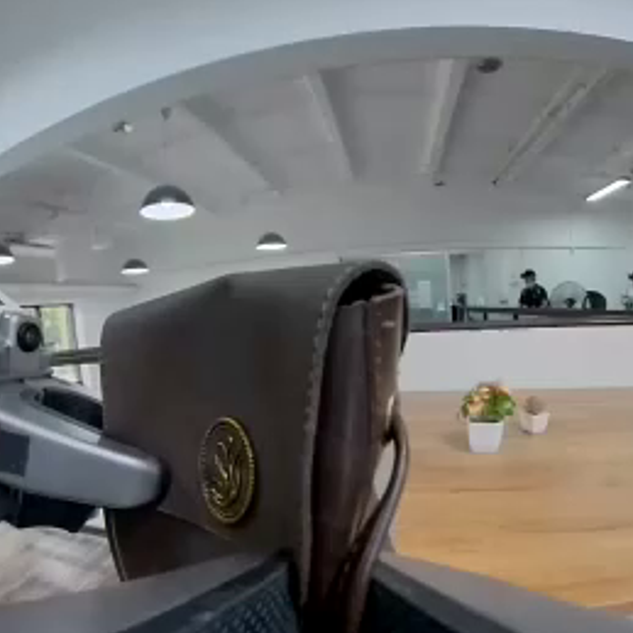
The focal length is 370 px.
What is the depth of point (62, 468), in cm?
13.3
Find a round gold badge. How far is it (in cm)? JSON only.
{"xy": [245, 446], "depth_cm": 11.0}
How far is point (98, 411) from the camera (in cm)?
20.0
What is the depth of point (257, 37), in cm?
119.0
